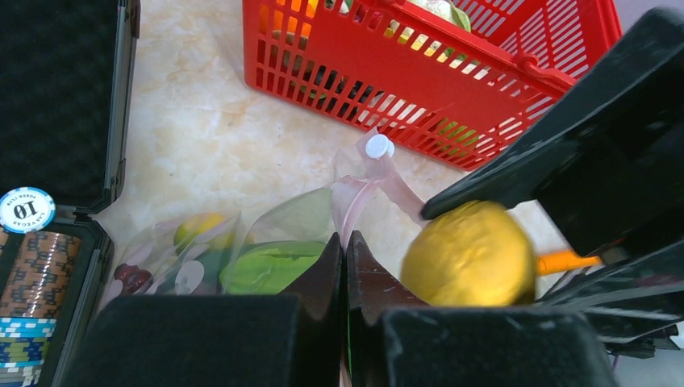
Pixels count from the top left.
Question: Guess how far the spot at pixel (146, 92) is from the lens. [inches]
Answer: about 17.1 inches

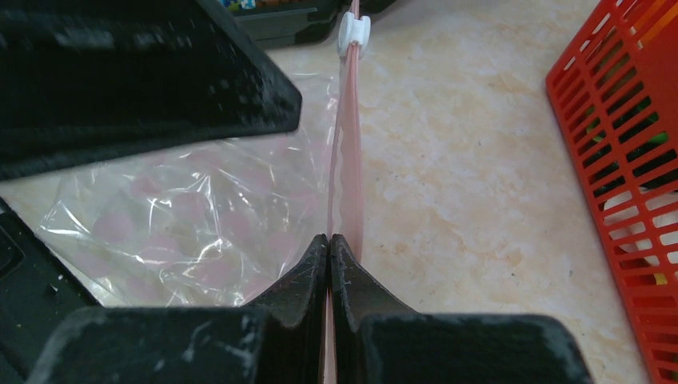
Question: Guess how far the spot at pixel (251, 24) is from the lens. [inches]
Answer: about 13.7 inches

